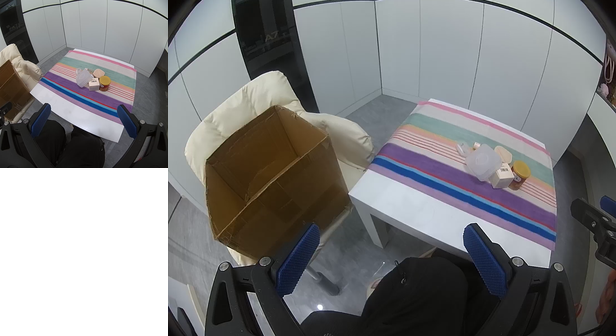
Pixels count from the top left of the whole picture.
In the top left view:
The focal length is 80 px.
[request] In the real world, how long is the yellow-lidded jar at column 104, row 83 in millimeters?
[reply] 79 mm
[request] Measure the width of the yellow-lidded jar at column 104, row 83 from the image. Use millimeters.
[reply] 49 mm
